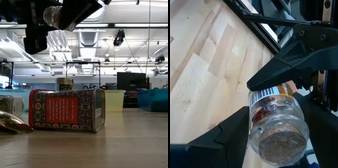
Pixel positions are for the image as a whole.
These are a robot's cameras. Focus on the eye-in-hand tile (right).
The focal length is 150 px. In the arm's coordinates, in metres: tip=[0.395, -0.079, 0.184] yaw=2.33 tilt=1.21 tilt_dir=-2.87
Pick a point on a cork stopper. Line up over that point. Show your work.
Cork stopper: pixel (283, 139)
Where the gripper would land: (278, 111)
Gap right in the image ≈ -0.015 m, ignoring height (the point only appears right of the landing spot because of the viewpoint)
Gap up in the image ≈ -0.026 m
Image right, in the arm's axes = (cos(yaw), sin(yaw)) = (cos(2.33), sin(2.33)) = (-0.688, 0.725)
Image up, in the arm's axes = (-sin(yaw), cos(yaw)) = (-0.725, -0.688)
Move = gap right * image right + gap up * image up = -0.015 * (-0.688, 0.725) + (-0.026) * (-0.725, -0.688) = (0.029, 0.007) m
Goal = tip + move = (0.395, -0.079) + (0.029, 0.007) = (0.424, -0.072) m
Length of the move = sqrt(0.029^2 + 0.007^2) = 0.030 m
Lined up before moving (within 0.02 m)? 0.030 >= 0.02, so no
